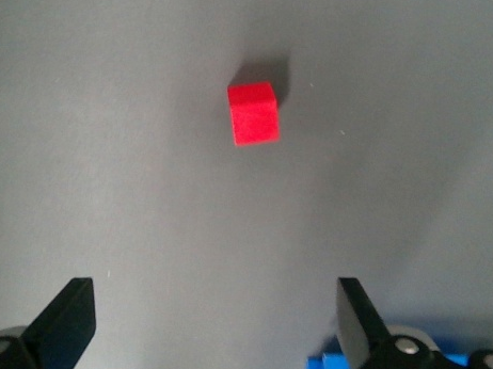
1. For a two-finger grasp, how wide is the red cube in centimetres? Just the number.
3.5
